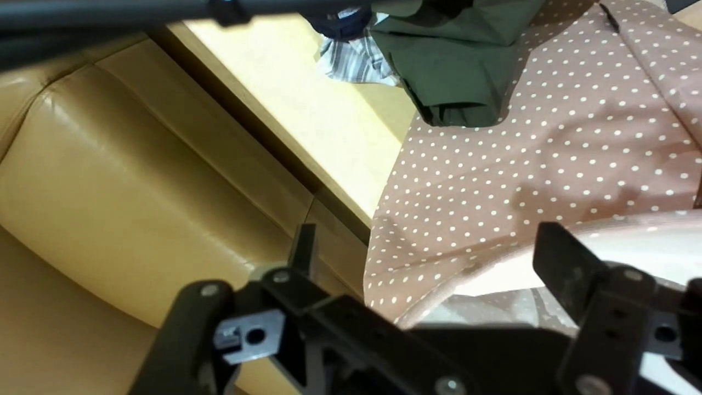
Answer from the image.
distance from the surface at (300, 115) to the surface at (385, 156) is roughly 15.6 centimetres
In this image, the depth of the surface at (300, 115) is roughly 65.5 centimetres.
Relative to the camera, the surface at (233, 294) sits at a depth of 11.0 centimetres.
